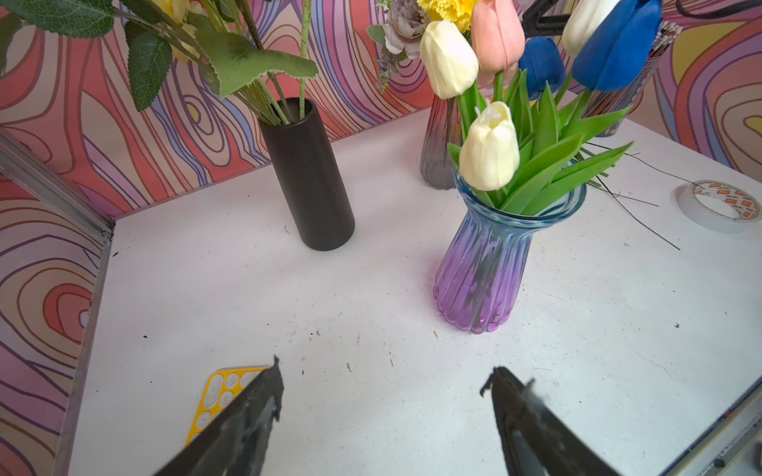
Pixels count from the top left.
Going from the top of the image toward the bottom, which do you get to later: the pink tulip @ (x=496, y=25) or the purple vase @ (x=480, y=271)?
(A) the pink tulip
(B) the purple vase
B
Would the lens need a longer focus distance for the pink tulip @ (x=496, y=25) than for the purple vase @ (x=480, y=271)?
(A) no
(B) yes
A
